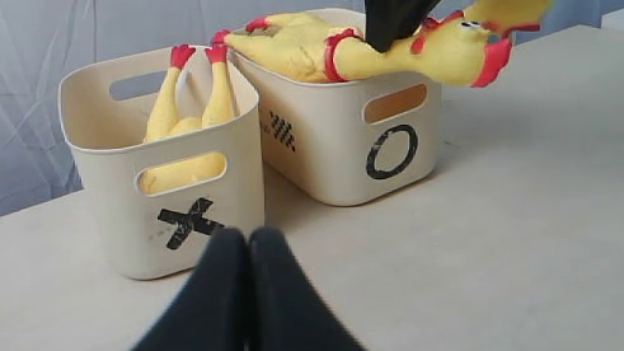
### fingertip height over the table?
289 mm

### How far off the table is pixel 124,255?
31 mm

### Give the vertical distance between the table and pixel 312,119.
109 mm

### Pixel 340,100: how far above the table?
128 mm

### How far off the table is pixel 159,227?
60 mm

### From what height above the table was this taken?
366 mm

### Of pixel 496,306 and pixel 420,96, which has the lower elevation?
pixel 496,306

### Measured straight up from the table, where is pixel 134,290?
0 mm

